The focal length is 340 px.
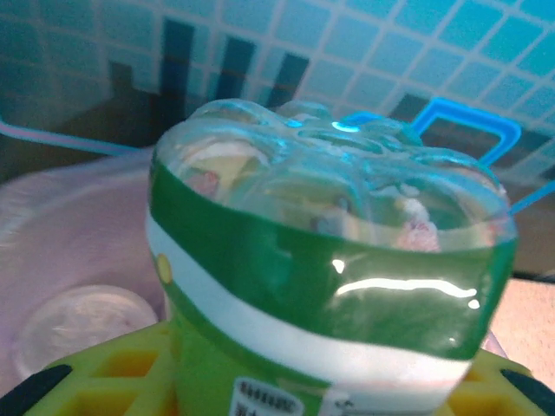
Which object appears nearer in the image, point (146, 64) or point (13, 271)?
point (13, 271)

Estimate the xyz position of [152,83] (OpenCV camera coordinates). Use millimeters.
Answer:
(-99, -98, 265)

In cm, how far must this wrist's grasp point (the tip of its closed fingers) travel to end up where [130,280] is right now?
16.6

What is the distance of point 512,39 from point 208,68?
0.737ft

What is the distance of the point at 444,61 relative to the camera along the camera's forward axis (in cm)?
25.7

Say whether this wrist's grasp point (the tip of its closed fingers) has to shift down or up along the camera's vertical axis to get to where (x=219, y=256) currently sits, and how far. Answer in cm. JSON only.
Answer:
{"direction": "up", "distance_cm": 2.7}

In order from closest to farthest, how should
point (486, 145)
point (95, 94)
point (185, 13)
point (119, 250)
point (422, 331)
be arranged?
point (422, 331) → point (119, 250) → point (185, 13) → point (95, 94) → point (486, 145)

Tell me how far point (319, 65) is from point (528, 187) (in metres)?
0.315

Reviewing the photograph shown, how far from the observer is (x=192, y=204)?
2.23 inches

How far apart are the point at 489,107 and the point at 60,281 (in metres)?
0.349

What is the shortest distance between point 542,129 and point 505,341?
15.43 inches

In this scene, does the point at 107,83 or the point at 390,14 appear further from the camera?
the point at 107,83

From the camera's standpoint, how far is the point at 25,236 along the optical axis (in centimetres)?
13.7

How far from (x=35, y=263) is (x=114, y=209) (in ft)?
0.133

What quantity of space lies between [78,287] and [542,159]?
1.443ft

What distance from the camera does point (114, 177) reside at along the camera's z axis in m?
0.158

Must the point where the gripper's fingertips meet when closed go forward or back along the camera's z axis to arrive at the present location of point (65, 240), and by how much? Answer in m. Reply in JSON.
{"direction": "forward", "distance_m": 0.063}

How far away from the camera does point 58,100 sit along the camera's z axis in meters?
0.275

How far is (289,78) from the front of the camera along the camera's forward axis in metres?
0.265

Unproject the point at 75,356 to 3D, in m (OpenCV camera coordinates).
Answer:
(-0.040, 0.030, 0.067)

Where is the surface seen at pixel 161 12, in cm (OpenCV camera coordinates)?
(-7.6, -12.8, 21.9)

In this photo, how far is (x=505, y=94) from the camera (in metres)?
0.284

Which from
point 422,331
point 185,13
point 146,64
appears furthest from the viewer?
point 146,64

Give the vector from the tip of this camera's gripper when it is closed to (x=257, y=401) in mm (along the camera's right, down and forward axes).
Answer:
(-4, -6, -44)

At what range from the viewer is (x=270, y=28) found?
231mm

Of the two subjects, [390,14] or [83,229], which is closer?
[83,229]

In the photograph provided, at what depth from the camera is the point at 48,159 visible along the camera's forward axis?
33.7cm
